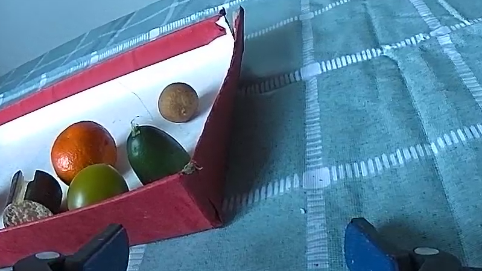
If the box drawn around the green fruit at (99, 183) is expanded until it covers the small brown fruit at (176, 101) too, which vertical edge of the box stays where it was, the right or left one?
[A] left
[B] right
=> A
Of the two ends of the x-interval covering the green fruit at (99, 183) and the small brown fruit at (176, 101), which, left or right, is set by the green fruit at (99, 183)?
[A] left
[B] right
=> A
